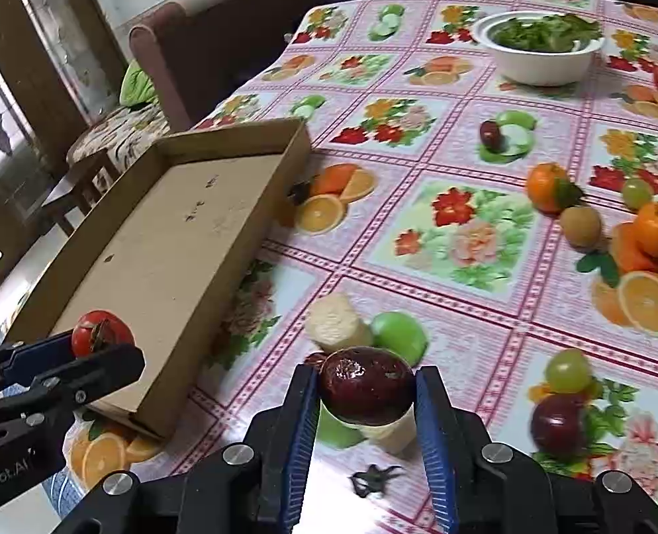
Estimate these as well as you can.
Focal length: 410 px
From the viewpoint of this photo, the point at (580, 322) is 19.2 cm away.
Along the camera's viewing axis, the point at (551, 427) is 14.3 cm out.
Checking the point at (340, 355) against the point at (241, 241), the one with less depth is the point at (340, 355).
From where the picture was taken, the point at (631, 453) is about 13.5 cm away.
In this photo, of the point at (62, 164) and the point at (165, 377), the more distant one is the point at (62, 164).
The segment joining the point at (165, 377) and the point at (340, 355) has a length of 13.6 cm.
